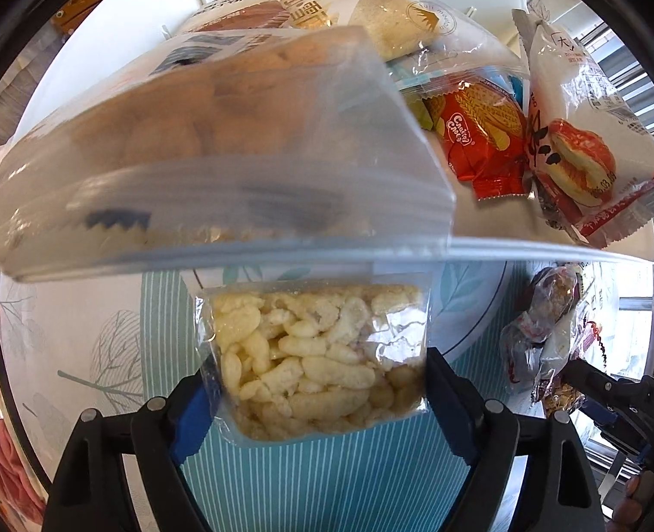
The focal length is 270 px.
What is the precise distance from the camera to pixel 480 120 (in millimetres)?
96

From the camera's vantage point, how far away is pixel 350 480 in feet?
0.353

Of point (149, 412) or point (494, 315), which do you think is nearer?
point (149, 412)

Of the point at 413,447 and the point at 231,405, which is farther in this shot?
the point at 413,447

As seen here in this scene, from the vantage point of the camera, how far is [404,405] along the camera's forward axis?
0.092m

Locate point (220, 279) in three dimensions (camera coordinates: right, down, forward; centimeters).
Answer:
(-4.6, 0.5, 10.8)

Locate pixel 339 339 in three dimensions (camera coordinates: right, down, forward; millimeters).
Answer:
(4, 25, 88)

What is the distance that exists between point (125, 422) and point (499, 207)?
0.201 m

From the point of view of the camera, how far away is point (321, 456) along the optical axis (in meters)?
0.107

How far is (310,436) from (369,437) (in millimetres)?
45

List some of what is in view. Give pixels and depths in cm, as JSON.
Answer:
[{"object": "puffed-snack bag", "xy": [314, 359], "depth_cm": 8.5}]

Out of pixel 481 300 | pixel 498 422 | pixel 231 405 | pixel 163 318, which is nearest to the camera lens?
pixel 498 422

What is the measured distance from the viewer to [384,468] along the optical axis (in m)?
0.110

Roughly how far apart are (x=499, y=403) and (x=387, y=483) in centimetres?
8.9

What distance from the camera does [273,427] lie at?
0.081m

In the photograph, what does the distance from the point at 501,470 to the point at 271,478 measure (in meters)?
0.112

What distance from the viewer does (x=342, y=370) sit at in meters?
0.087

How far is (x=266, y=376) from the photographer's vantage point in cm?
8.2
